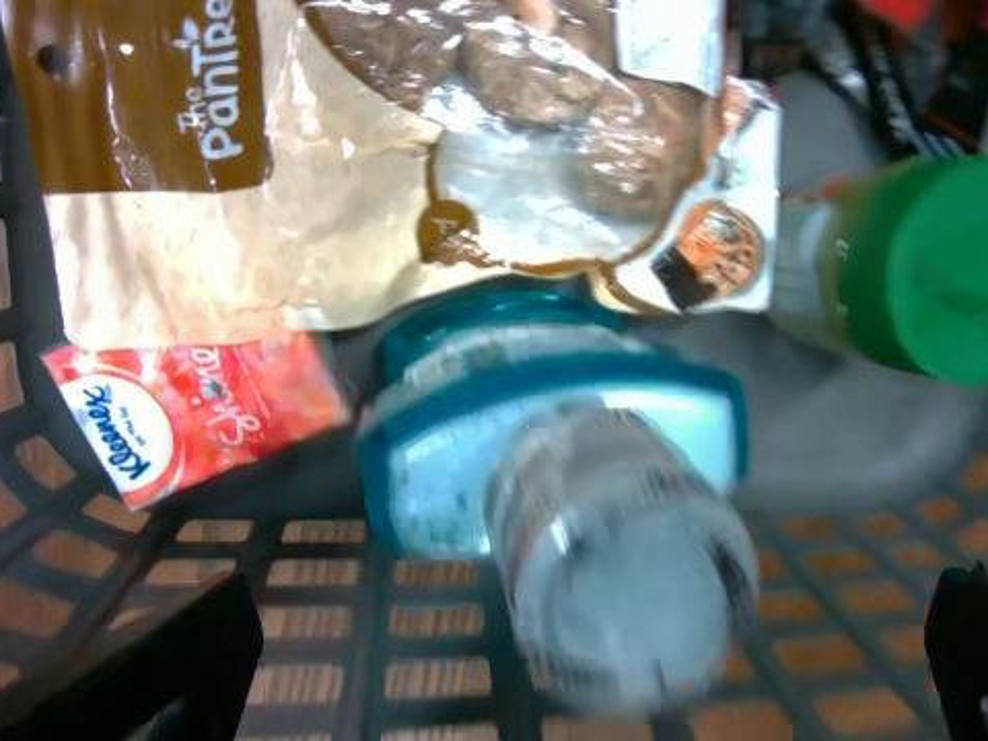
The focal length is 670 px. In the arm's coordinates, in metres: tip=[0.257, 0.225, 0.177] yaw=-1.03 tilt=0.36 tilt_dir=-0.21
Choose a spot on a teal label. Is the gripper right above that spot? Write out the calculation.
Teal label: pixel (427, 478)
Going straight down, the gripper lands at: (588, 608)
Error right in the picture ≈ -0.021 m
Error up in the picture ≈ 0.011 m
Picture right, in the arm's axes = (cos(yaw), sin(yaw)) = (cos(-1.03), sin(-1.03)) = (0.515, -0.857)
Picture up, in the arm's axes = (-sin(yaw), cos(yaw)) = (0.857, 0.515)
Move = error right * picture right + error up * picture up = -0.021 * (0.515, -0.857) + 0.011 * (0.857, 0.515) = (-0.001, 0.024) m
Target = tip + move = (0.257, 0.225) + (-0.001, 0.024) = (0.256, 0.249) m
Length of the move = sqrt((-0.001)^2 + 0.024^2) = 0.024 m
Lined up (within 0.02 m)? 0.024 >= 0.02, so no
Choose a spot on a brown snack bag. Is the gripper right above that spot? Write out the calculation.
Brown snack bag: pixel (350, 145)
Going straight down, the gripper lands at: (588, 608)
Error right in the picture ≈ -0.039 m
Error up in the picture ≈ 0.077 m
Picture right, in the arm's axes = (cos(yaw), sin(yaw)) = (cos(-1.03), sin(-1.03)) = (0.515, -0.857)
Picture up, in the arm's axes = (-sin(yaw), cos(yaw)) = (0.857, 0.515)
Move = error right * picture right + error up * picture up = -0.039 * (0.515, -0.857) + 0.077 * (0.857, 0.515) = (0.046, 0.073) m
Target = tip + move = (0.257, 0.225) + (0.046, 0.073) = (0.303, 0.298) m
Length of the move = sqrt(0.046^2 + 0.073^2) = 0.086 m
Lined up (within 0.02 m)? 0.086 >= 0.02, so no
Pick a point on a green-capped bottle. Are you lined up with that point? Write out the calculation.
Green-capped bottle: pixel (960, 270)
Going straight down, the gripper lands at: (588, 608)
Error right in the picture ≈ 0.125 m
Error up in the picture ≈ 0.044 m
Picture right, in the arm's axes = (cos(yaw), sin(yaw)) = (cos(-1.03), sin(-1.03)) = (0.515, -0.857)
Picture up, in the arm's axes = (-sin(yaw), cos(yaw)) = (0.857, 0.515)
Move = error right * picture right + error up * picture up = 0.125 * (0.515, -0.857) + 0.044 * (0.857, 0.515) = (0.102, -0.084) m
Target = tip + move = (0.257, 0.225) + (0.102, -0.084) = (0.359, 0.141) m
Length of the move = sqrt(0.102^2 + (-0.084)^2) = 0.132 m
Lined up (within 0.02 m)? 0.132 >= 0.02, so no
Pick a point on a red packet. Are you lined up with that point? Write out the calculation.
Red packet: pixel (186, 414)
Going straight down, the gripper lands at: (588, 608)
Error right in the picture ≈ -0.090 m
Error up in the picture ≈ -0.001 m
Picture right, in the arm's axes = (cos(yaw), sin(yaw)) = (cos(-1.03), sin(-1.03)) = (0.515, -0.857)
Picture up, in the arm's axes = (-sin(yaw), cos(yaw)) = (0.857, 0.515)
Move = error right * picture right + error up * picture up = -0.090 * (0.515, -0.857) + (-0.001) * (0.857, 0.515) = (-0.047, 0.077) m
Target = tip + move = (0.257, 0.225) + (-0.047, 0.077) = (0.210, 0.302) m
Length of the move = sqrt((-0.047)^2 + 0.077^2) = 0.090 m
Lined up (within 0.02 m)? 0.090 >= 0.02, so no
